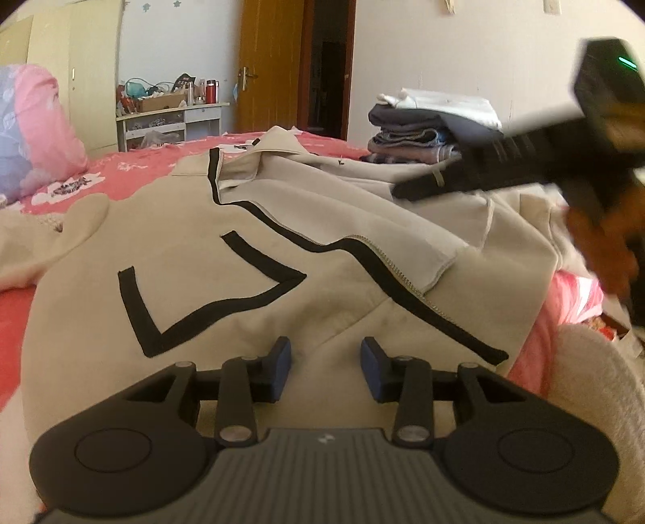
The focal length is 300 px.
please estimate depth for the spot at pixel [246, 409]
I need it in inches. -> Looking through the camera, the spot at pixel [246, 409] is about 2.7 inches away.
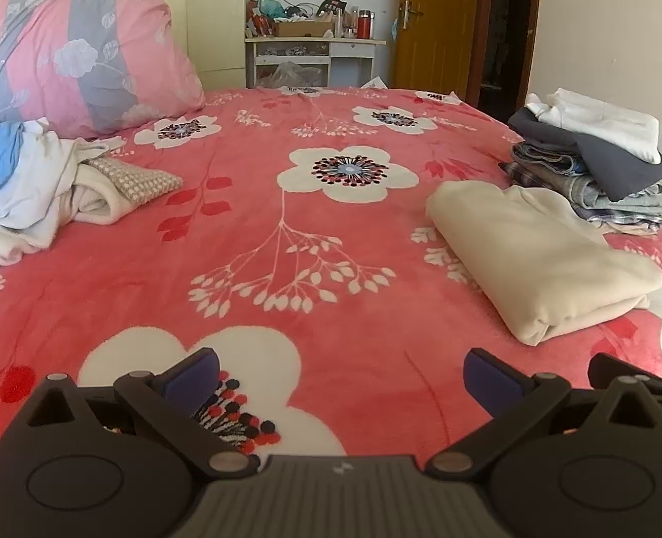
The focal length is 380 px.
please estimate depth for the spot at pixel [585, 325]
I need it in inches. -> Looking through the camera, the spot at pixel [585, 325] is about 12.3 inches away.
